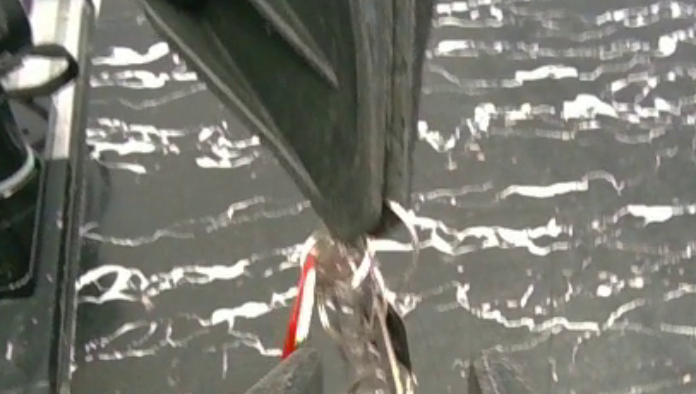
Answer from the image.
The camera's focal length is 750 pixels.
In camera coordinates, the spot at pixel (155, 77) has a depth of 23.2 inches.
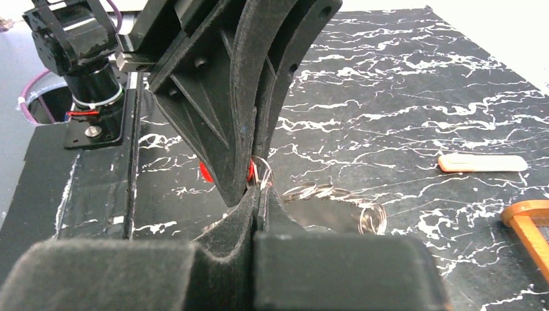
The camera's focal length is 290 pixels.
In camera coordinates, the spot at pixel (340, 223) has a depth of 7.2 inches.
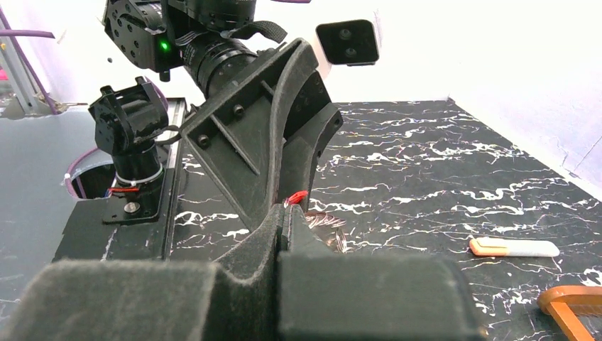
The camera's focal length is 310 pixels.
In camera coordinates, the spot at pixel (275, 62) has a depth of 7.7 inches.
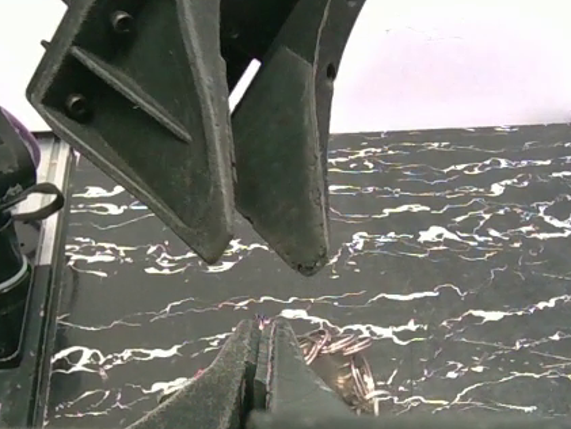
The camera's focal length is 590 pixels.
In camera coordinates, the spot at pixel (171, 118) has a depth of 7.0 inches.
